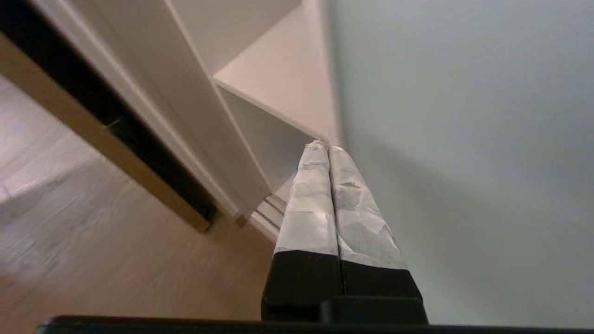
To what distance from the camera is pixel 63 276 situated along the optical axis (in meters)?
1.022

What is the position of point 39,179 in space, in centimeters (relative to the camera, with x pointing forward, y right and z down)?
(132.1, -117.0, 4.7)

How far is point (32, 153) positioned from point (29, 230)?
1.569 ft

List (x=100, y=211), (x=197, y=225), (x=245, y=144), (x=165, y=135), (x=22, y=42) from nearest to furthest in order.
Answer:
1. (x=22, y=42)
2. (x=165, y=135)
3. (x=245, y=144)
4. (x=197, y=225)
5. (x=100, y=211)

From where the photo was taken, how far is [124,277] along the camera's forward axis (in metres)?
0.974

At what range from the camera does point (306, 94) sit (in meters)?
0.466

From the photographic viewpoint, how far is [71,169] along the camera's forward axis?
1315 millimetres

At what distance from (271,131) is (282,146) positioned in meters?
0.076

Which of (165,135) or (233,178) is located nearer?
(165,135)

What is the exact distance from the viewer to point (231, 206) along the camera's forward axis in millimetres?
915

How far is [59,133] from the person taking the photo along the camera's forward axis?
1485 millimetres

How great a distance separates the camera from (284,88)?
0.485 metres

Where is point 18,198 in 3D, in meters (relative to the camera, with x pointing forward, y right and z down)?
(1.282, -1.226, 0.129)

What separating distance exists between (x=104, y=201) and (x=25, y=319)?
0.436 metres

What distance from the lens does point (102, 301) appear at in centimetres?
94.2

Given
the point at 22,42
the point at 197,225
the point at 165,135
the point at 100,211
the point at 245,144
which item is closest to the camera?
the point at 22,42

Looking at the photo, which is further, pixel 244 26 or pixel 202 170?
pixel 202 170

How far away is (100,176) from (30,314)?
0.531 m

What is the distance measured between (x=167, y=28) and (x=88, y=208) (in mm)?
997

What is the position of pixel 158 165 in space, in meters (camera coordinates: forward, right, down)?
(0.815, -0.387, -0.009)

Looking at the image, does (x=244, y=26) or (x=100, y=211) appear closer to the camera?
(x=244, y=26)

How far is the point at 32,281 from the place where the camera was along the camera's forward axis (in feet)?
3.402

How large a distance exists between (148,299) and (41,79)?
69.9 centimetres
